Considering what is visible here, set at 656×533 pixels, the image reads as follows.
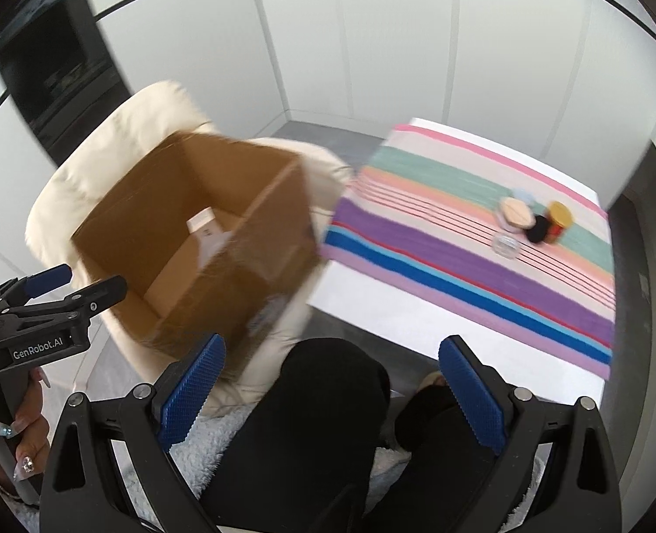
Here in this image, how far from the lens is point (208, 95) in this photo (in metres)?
0.94

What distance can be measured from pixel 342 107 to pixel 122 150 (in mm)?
1090

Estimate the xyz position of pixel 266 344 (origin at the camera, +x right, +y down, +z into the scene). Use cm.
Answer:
(-10.0, 12.9, 42.4)

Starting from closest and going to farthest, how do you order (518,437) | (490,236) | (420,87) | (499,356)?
(518,437), (499,356), (490,236), (420,87)

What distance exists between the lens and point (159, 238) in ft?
1.51

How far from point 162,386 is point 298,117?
162.3 centimetres

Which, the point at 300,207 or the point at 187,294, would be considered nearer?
the point at 187,294

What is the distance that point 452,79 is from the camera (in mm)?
777

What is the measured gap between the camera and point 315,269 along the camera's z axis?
44.9 centimetres

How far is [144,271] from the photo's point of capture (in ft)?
1.47

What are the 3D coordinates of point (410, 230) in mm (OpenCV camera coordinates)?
(136, -60, 433)

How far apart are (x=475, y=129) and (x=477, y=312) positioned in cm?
93.7

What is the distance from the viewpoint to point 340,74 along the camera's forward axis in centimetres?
102.4

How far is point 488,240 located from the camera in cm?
40.2

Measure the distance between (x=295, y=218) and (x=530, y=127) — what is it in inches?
40.45

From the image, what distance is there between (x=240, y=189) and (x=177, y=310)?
28.6 cm

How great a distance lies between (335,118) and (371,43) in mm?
515

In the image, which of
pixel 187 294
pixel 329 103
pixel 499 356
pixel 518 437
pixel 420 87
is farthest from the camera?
pixel 329 103

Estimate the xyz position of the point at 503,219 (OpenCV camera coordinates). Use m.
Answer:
(0.309, -0.083, 0.399)

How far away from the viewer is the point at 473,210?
1.426 ft

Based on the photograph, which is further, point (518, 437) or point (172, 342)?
point (172, 342)

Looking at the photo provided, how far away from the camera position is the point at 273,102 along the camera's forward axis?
1.28m

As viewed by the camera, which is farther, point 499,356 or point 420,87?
point 420,87
